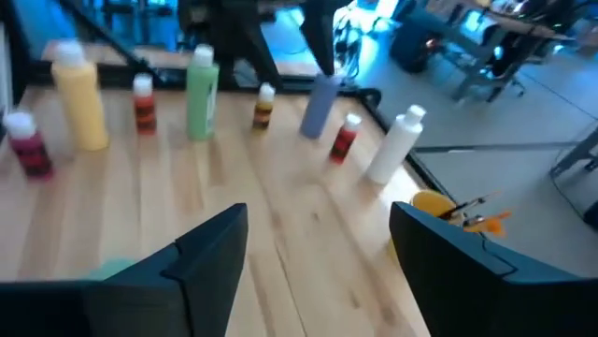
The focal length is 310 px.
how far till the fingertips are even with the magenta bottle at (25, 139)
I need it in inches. Around 10.5 in to go.
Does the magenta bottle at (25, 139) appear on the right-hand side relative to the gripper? no
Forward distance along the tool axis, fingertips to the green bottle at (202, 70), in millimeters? Close to 407 mm.
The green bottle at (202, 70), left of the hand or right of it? I'd say left.
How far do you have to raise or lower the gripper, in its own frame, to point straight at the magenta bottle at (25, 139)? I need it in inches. Shift 1.8 in down.
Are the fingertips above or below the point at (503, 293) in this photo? The fingertips appear above the point at (503, 293) in the photo.
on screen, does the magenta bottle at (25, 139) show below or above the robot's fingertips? In the image, the magenta bottle at (25, 139) is above the robot's fingertips.
